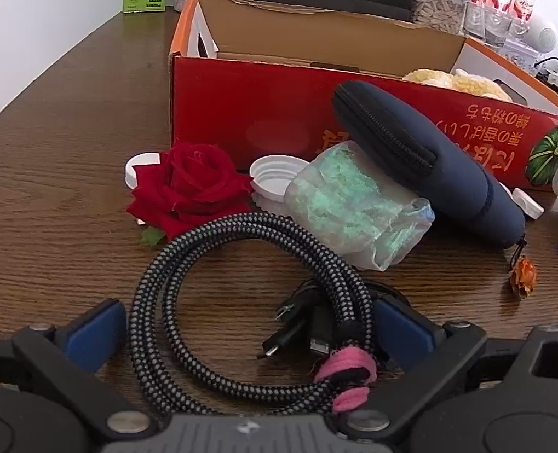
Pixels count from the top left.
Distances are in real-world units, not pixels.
How far off is the spot at (393,391) from the spot at (344,272)?
In the real scene, the spot at (344,272) and the spot at (393,391) are separated by 8.6 centimeters, point to point.
How far is the spot at (323,156) from where the picture was taken?
Judging by eye, the spot at (323,156) is 18.0 centimeters from the camera.
I need the depth offset of the spot at (111,168) relative to the spot at (351,213), please.
In this image, the spot at (111,168) is behind the spot at (351,213) by roughly 6.5 centimeters.
Could you work out the distance between the spot at (351,213) and the spot at (111,168)?
The Euclidean distance from the spot at (351,213) to the spot at (111,168) measures 15.2 centimeters.
Need to know if the spot at (38,212) is further from the camera than the spot at (393,391). Write 1 for yes and 0 for no.
1
